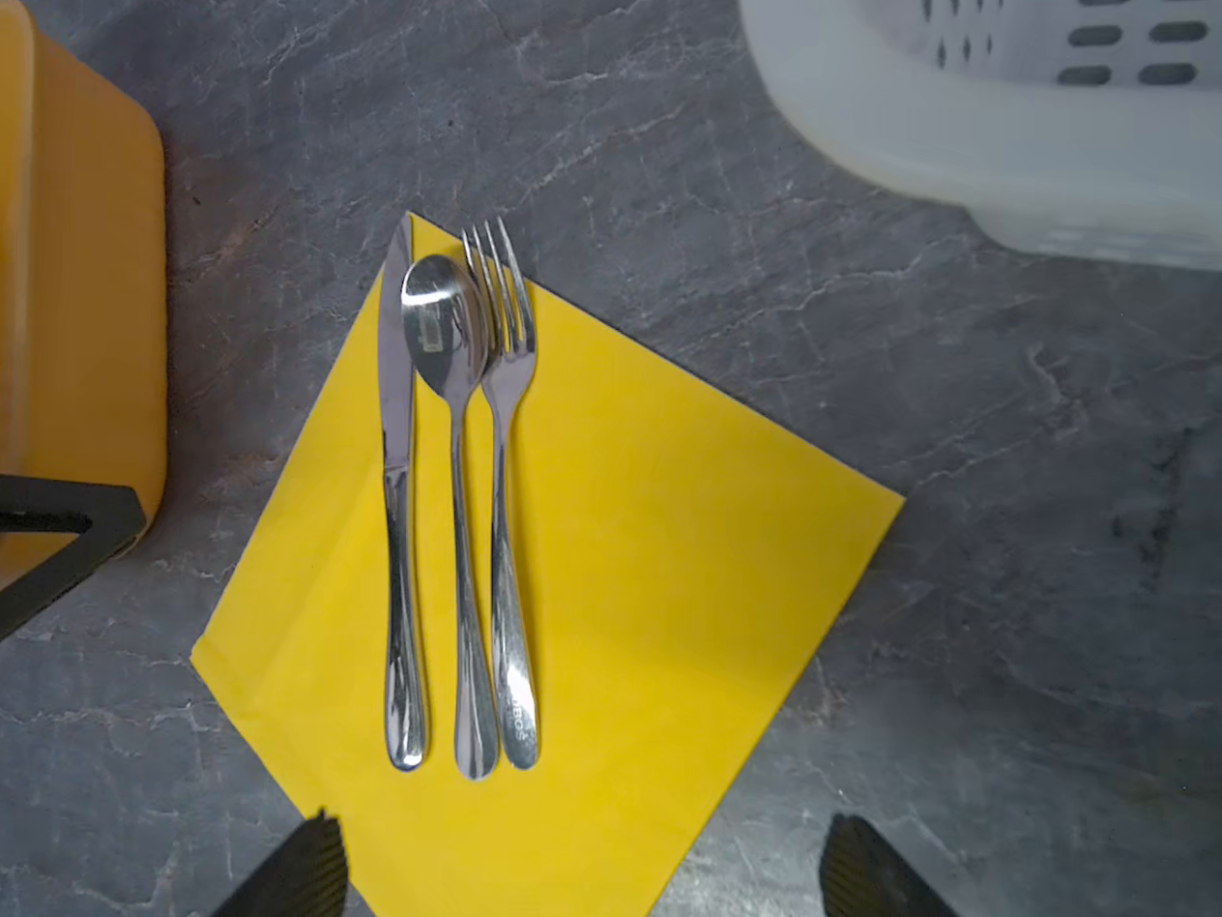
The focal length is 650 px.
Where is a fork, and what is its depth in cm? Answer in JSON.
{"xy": [497, 267], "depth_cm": 22.9}
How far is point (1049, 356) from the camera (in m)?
0.159
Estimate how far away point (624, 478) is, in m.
0.202
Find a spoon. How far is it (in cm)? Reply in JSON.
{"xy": [446, 327], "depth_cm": 22.2}
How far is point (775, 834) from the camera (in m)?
0.173
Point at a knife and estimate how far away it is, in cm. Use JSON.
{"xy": [407, 723], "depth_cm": 22.4}
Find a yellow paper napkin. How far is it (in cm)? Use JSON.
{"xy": [697, 537], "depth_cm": 19.0}
